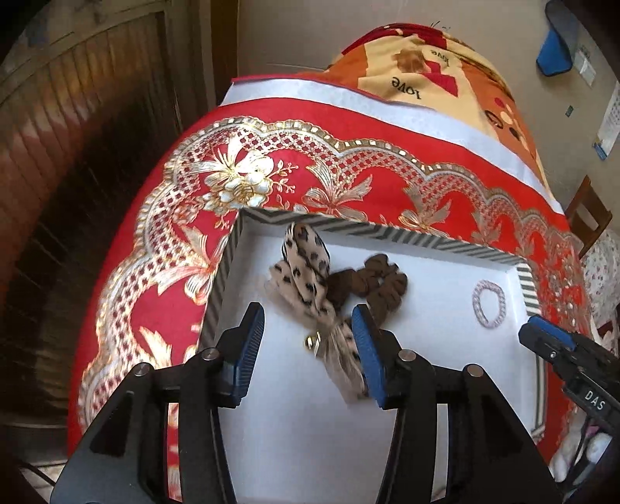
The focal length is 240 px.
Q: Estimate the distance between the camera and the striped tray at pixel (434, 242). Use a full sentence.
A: Relative to the camera, the striped tray at pixel (434, 242) sits at a depth of 19.9 centimetres.
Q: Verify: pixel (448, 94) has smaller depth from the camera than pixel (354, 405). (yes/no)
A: No.
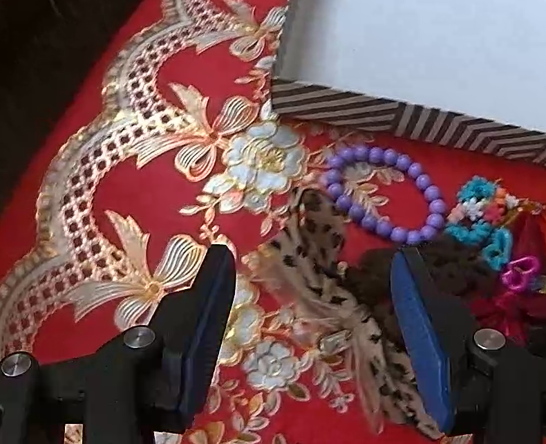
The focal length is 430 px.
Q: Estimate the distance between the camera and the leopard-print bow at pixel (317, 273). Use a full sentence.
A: Relative to the camera, the leopard-print bow at pixel (317, 273) sits at a depth of 20.6 centimetres.
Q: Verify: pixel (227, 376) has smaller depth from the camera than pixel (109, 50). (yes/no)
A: Yes.
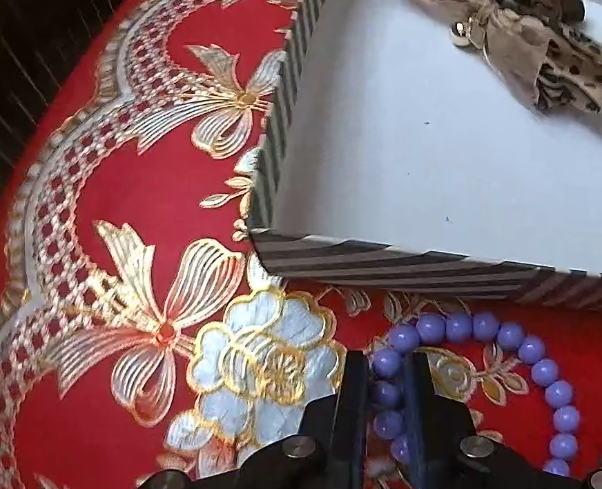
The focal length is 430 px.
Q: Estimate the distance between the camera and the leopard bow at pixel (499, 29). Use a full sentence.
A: Relative to the camera, the leopard bow at pixel (499, 29) sits at a depth of 16.5 centimetres.
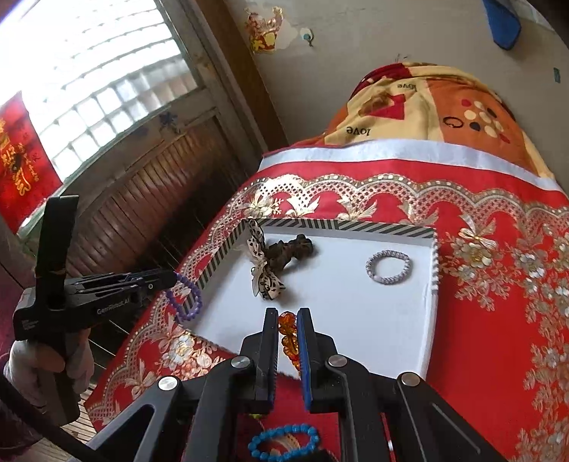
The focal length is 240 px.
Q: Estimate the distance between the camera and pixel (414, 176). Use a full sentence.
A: Relative to the camera, pixel (414, 176) sits at a depth of 35.9 centimetres.
